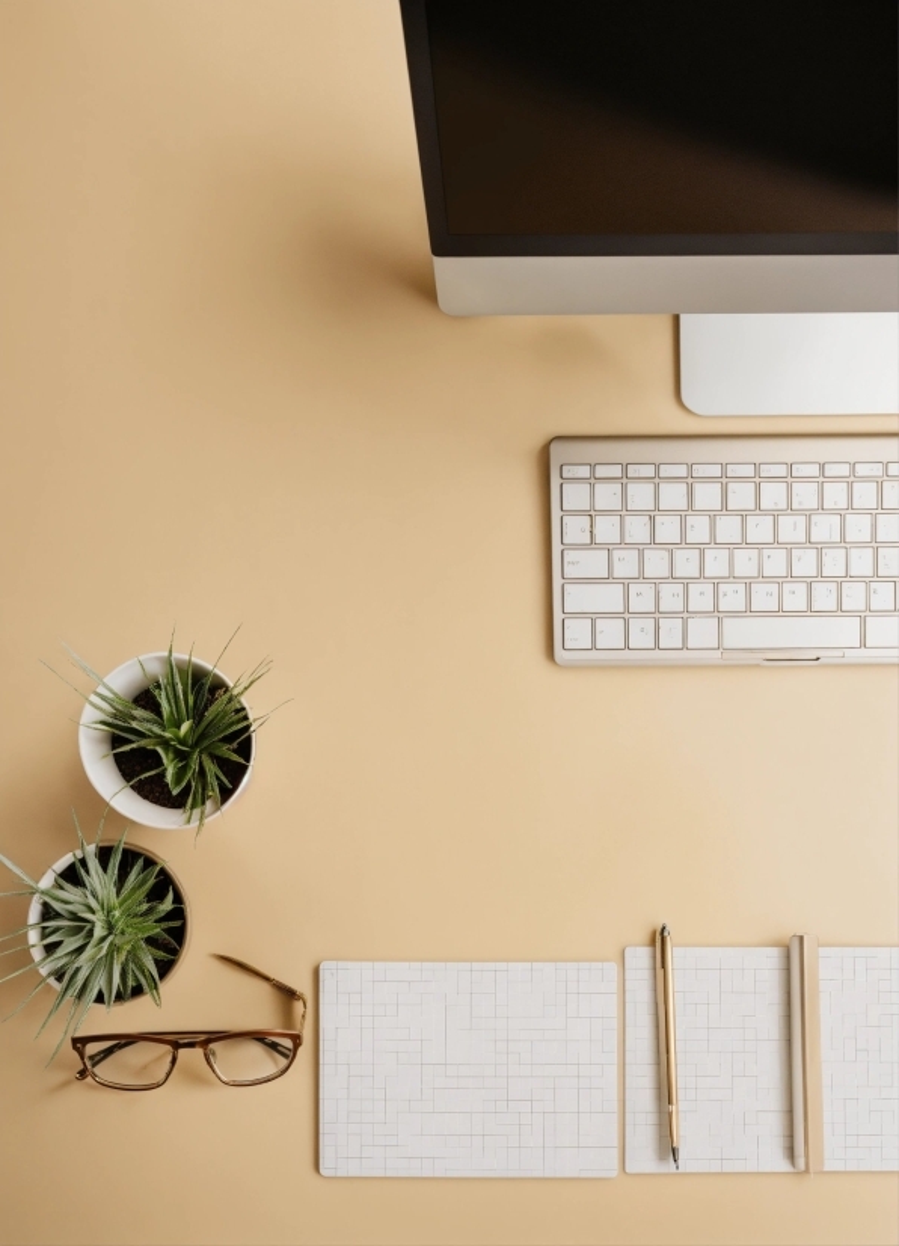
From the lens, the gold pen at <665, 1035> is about 747 millimetres away.
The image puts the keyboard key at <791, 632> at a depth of 756 millimetres.
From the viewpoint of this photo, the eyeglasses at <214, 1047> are 761 millimetres away.
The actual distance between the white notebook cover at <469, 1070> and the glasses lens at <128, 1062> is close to 208 millimetres.
